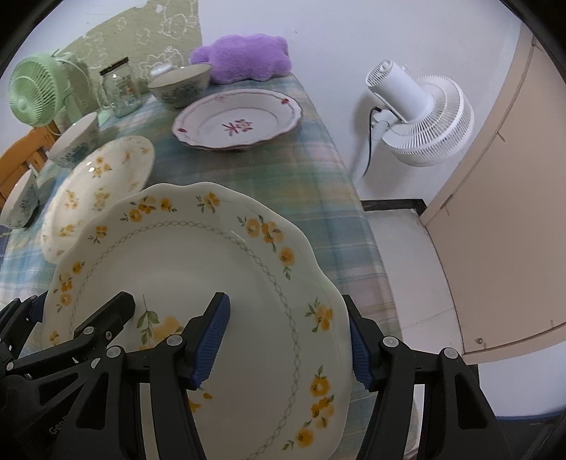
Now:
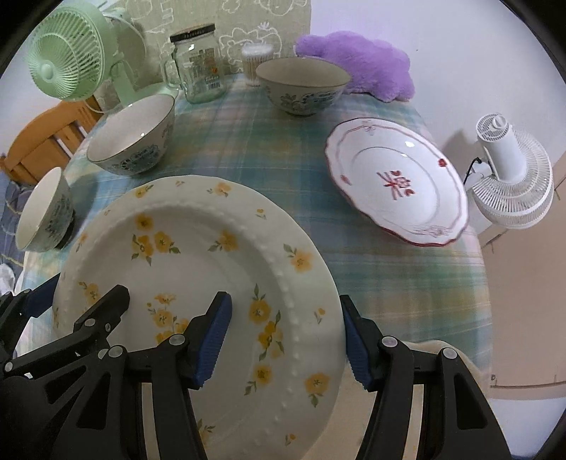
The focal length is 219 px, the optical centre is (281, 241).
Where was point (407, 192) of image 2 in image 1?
[245, 129]
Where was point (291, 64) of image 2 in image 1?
[178, 73]
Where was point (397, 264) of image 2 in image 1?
[221, 174]
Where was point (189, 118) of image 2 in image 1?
[114, 127]
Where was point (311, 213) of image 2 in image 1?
[166, 160]
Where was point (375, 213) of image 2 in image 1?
[192, 141]
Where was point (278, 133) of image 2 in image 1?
[163, 122]
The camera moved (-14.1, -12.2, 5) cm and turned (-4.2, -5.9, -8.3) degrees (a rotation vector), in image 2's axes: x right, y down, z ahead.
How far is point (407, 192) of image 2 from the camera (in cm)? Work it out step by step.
Same point in image 1: (245, 129)
Lens distortion: too large to triangulate
Estimated depth ≈ 21.2 cm
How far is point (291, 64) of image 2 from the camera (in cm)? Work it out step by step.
Same point in image 1: (178, 73)
Lens distortion: too large to triangulate
Estimated depth ≈ 24.6 cm
